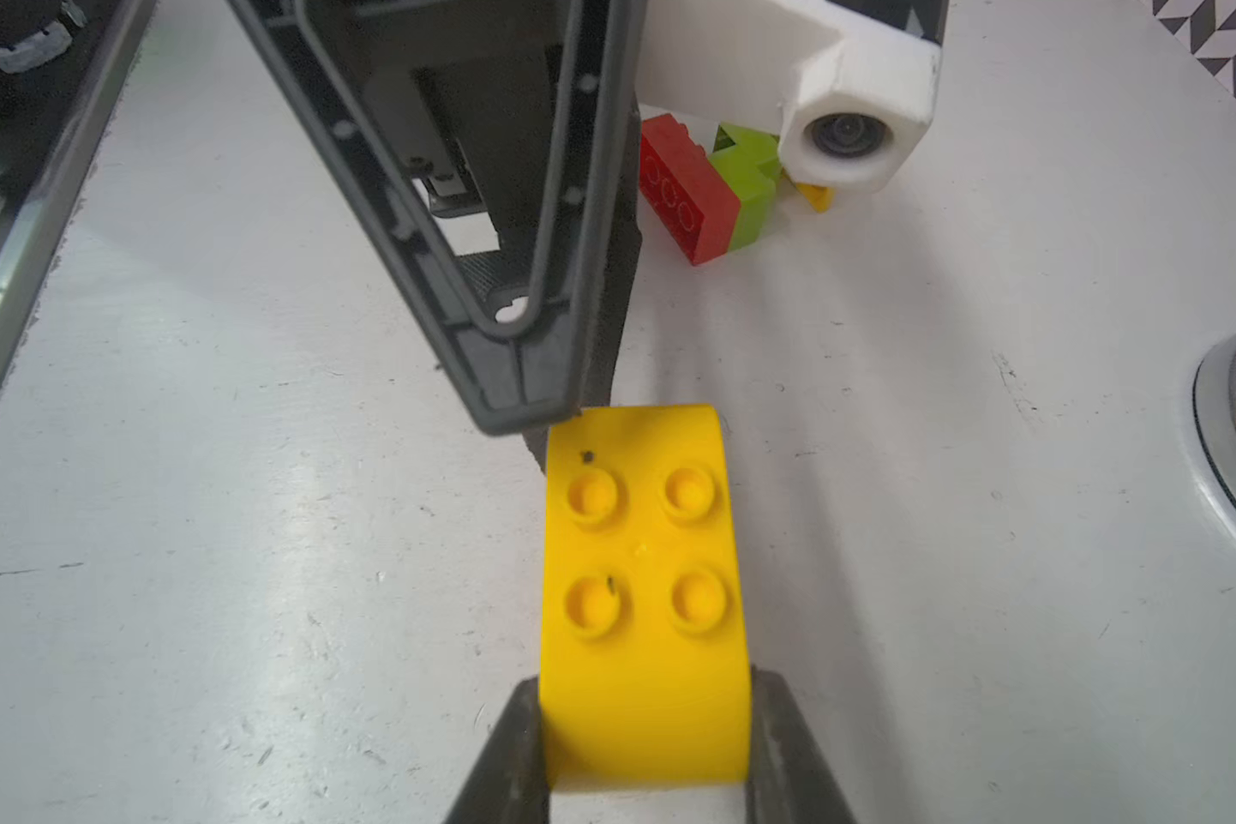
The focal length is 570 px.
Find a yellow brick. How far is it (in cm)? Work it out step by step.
Pixel: (647, 682)
Edge pixels: (543, 599), (740, 594)
Size in the image = √((740 - 543)² + (599 - 594)²) = 197 px
Actual size ≈ 3.0 cm
Depth = focal length × actual size / size in the image = 570 × 3.0 / 197 = 8.7 cm
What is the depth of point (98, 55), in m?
0.310
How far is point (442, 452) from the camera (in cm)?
22.3
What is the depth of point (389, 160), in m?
0.079
